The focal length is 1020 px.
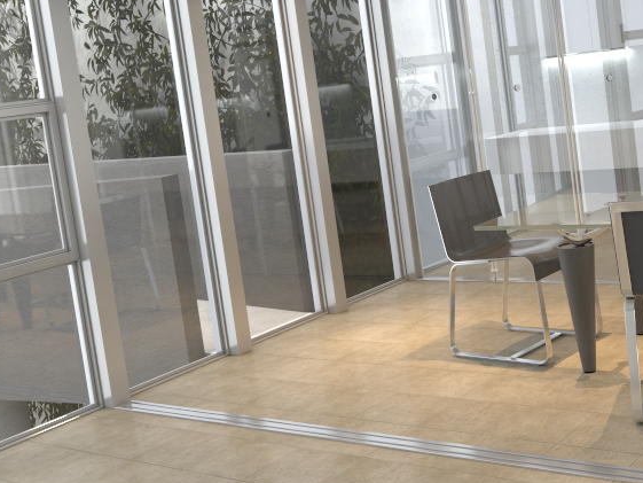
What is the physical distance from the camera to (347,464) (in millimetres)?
4181

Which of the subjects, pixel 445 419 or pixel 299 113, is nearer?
pixel 445 419

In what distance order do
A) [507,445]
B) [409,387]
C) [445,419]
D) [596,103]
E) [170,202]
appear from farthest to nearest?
[596,103] → [170,202] → [409,387] → [445,419] → [507,445]

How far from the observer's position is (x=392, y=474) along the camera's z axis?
13.1 ft

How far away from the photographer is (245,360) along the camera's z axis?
599cm

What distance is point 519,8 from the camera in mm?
6473

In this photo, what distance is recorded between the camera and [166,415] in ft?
17.0

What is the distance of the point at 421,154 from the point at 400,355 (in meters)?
2.07

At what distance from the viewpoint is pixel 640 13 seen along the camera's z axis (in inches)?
233

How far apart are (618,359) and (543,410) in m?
0.73

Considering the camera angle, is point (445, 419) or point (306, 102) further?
point (306, 102)

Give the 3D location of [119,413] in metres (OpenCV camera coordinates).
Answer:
(-1.02, 0.87, 5.36)

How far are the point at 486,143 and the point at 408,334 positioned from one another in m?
1.57

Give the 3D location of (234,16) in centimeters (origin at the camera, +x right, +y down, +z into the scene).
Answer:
(-54, -138, 624)

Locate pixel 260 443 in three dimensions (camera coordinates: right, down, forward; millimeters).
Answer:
(-261, 882, 4585)

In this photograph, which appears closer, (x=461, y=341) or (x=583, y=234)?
(x=583, y=234)

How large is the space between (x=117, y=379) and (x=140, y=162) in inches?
46.3

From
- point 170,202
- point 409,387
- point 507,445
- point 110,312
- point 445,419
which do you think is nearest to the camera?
point 507,445

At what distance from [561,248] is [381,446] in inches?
49.4

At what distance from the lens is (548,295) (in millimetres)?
6428

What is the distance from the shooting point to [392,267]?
7.44m

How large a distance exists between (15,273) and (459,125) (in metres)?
3.19

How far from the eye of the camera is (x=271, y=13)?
21.3 feet
